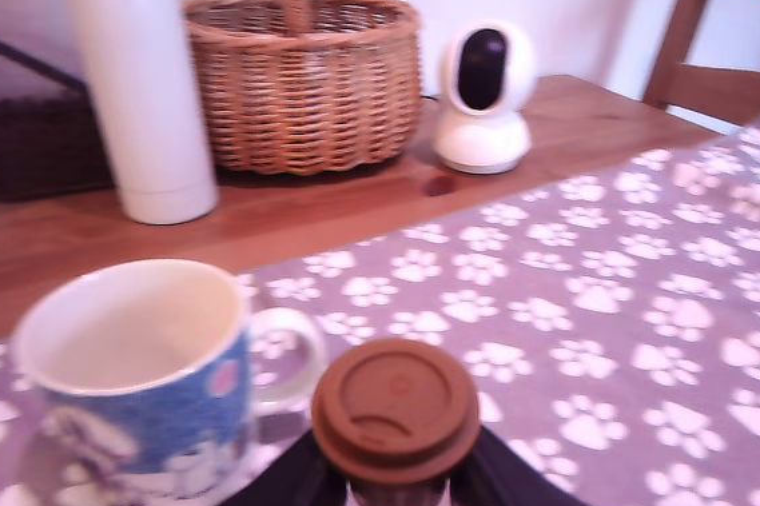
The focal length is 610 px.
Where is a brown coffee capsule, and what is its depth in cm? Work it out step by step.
Position in the image: (394, 402)
Edge pixels: (349, 350), (444, 481)
Size in the image = sqrt((444 - 349)^2 + (481 - 350)^2) = 162 px
Actual size ≈ 3.0 cm
Depth = focal length * actual size / size in the image = 610 * 3.0 / 162 = 11.3 cm
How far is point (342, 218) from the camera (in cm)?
45.6
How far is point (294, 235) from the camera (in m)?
0.434
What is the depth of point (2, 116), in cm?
46.7
